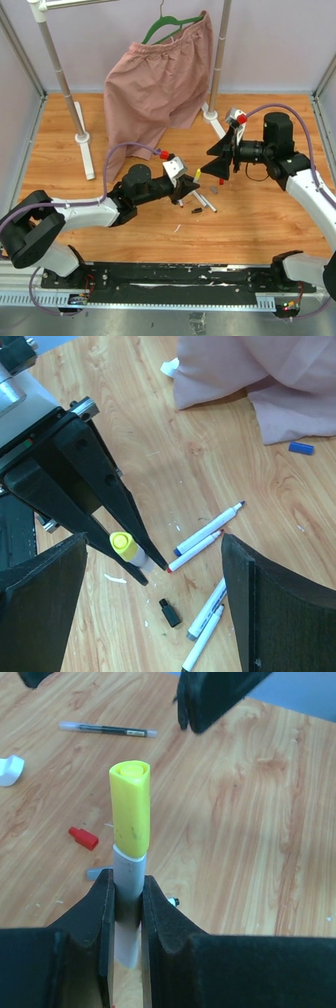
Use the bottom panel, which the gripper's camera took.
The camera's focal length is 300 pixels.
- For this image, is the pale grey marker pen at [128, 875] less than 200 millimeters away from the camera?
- yes
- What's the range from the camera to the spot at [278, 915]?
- 318 millimeters
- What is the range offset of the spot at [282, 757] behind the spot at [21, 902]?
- 188 millimeters
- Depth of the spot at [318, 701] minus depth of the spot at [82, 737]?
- 164 millimeters
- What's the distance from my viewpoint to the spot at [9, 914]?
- 268 millimeters
